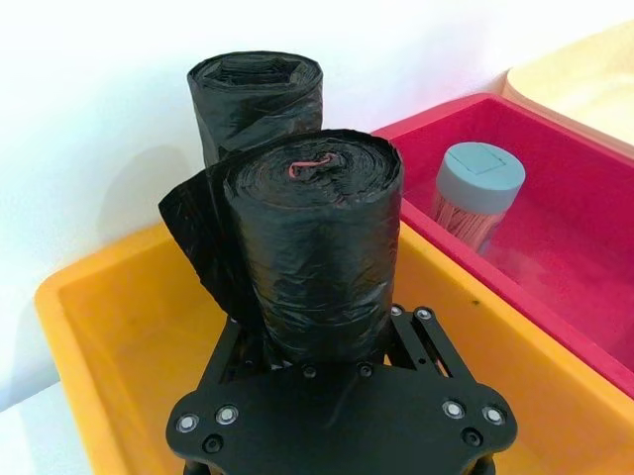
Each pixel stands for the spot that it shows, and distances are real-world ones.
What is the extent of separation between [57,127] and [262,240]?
4.16 inches

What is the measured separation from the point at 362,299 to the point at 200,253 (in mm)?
51

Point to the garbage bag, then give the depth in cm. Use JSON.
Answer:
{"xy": [317, 257], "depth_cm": 9.9}

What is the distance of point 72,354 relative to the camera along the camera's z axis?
0.515ft

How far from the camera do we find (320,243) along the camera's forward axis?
96 mm

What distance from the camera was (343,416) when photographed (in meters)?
0.106

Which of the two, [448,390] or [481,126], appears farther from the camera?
[481,126]

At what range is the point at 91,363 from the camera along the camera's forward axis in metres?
0.168

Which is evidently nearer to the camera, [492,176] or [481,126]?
[492,176]

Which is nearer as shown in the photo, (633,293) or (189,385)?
(189,385)

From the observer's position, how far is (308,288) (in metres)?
0.106

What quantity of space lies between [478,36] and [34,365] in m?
0.377

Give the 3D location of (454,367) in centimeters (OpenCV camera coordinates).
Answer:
(4.6, 4.3, 12.8)

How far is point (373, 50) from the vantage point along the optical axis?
0.791 ft

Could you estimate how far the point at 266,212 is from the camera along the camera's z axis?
0.092m

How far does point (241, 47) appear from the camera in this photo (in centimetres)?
18.1

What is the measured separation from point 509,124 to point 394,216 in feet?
0.930

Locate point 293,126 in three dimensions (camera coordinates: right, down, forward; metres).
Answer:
(-0.008, -0.038, 0.131)
